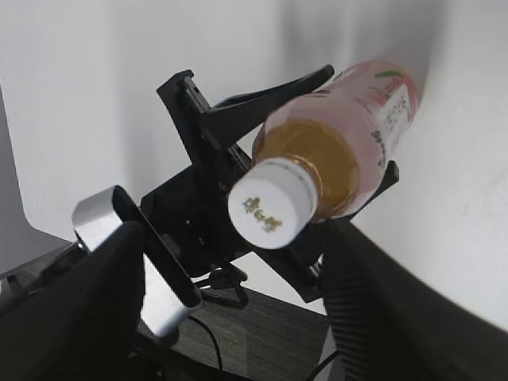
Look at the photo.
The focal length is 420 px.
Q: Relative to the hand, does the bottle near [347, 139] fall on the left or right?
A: Right.
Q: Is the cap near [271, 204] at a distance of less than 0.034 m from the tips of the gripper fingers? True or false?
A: True.
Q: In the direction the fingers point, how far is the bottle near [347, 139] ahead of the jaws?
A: 0.044 m.
